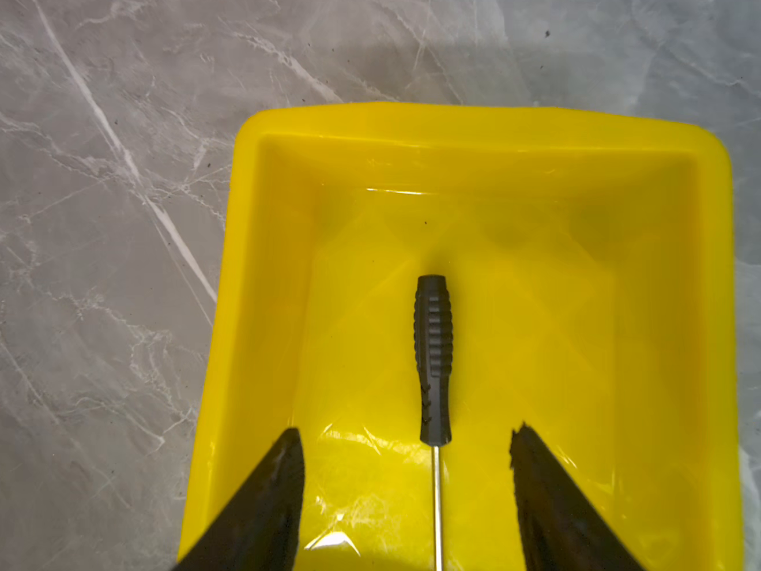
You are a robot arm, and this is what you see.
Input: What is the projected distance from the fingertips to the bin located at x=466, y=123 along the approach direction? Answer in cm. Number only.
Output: 8.5
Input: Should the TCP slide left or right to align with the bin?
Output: right
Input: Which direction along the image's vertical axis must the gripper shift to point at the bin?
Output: up
